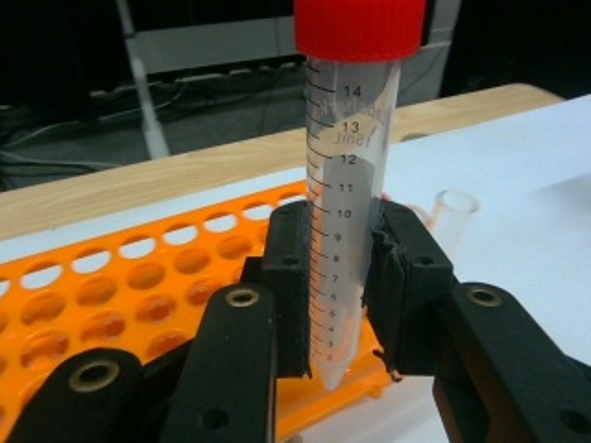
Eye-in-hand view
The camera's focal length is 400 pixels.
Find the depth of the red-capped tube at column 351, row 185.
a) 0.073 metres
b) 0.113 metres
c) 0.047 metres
a) 0.073 metres
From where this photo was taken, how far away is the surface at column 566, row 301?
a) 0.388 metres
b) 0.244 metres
b) 0.244 metres
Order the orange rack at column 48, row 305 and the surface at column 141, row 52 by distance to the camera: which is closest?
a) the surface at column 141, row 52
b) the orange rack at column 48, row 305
b) the orange rack at column 48, row 305
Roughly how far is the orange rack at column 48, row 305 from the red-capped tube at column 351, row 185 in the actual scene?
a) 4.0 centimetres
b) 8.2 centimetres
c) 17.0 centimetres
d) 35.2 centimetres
c) 17.0 centimetres
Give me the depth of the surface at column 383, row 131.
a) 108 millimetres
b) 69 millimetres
b) 69 millimetres
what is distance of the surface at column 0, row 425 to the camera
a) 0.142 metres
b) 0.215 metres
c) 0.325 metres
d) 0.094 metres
a) 0.142 metres
